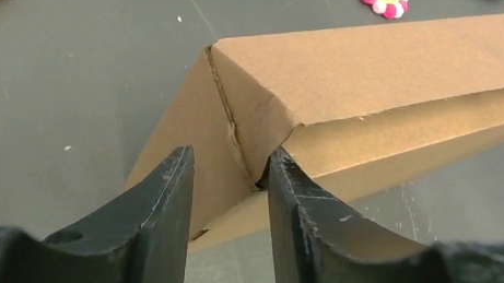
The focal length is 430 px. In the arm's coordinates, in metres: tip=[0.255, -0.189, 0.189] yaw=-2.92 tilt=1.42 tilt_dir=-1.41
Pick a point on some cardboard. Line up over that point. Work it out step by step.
Cardboard: pixel (374, 106)
Where the gripper would land: (198, 186)
Offset right in the image ≈ 0.048 m
Offset up in the image ≈ 0.018 m
Image right, in the arm's axes = (cos(yaw), sin(yaw)) = (cos(-2.92), sin(-2.92)) = (-0.976, -0.220)
Image up, in the arm's axes = (-sin(yaw), cos(yaw)) = (0.220, -0.976)
Move = offset right × image right + offset up × image up = 0.048 × (-0.976, -0.220) + 0.018 × (0.220, -0.976) = (-0.043, -0.028) m
New position = tip + move = (0.255, -0.189) + (-0.043, -0.028) = (0.212, -0.217) m
Length of the move = √((-0.043)² + (-0.028)²) = 0.051 m
Already lined up (within 0.02 m)? 0.051 ≥ 0.02, so no
